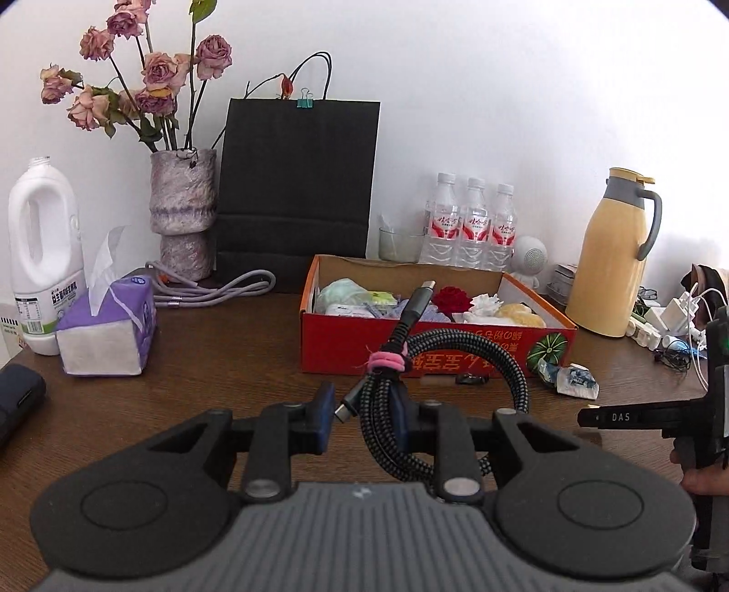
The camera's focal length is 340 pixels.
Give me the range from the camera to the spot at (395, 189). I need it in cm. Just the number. 62.8
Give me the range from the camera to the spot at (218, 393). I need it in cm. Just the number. 30.2
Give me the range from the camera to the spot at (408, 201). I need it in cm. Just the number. 63.9
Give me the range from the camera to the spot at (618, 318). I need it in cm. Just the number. 50.3
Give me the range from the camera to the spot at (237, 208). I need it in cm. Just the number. 51.6
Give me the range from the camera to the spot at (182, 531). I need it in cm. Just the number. 4.2
